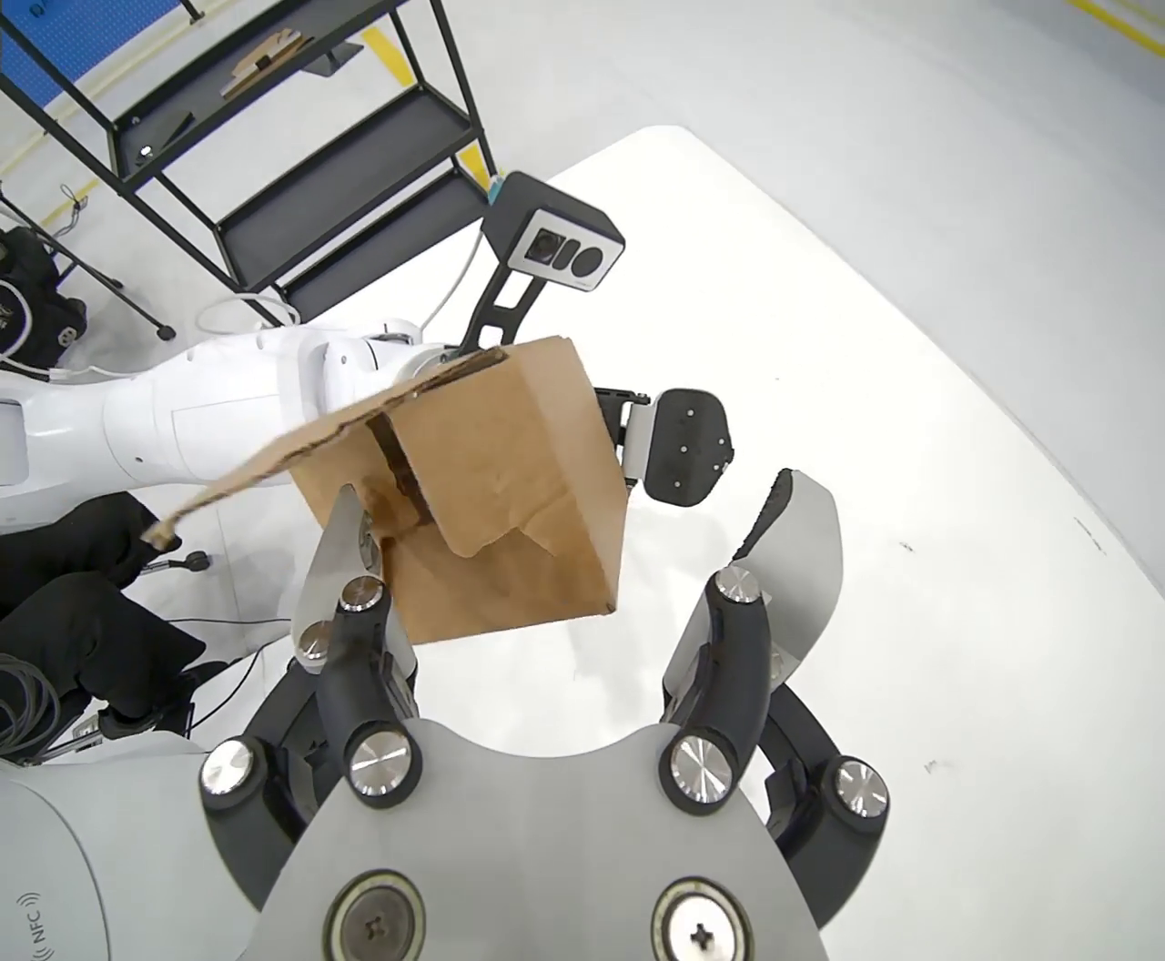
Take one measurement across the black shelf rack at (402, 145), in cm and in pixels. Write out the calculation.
Actual span ~ 61.2 cm
Edge pixels: (243, 24), (255, 292)
Span in pixels = sqrt((255 - 243)**2 + (292 - 24)**2) = 268 px
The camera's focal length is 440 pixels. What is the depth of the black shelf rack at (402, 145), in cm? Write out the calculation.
Distance from the camera = focal length * actual span / span in pixels = 440 * 61.2 / 268 = 100.5 cm
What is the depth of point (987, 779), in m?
0.27
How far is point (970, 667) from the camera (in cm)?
29.6
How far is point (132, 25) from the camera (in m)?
2.21
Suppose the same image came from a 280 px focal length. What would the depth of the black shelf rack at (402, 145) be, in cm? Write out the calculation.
Distance from the camera = focal length * actual span / span in pixels = 280 * 61.2 / 268 = 63.9 cm
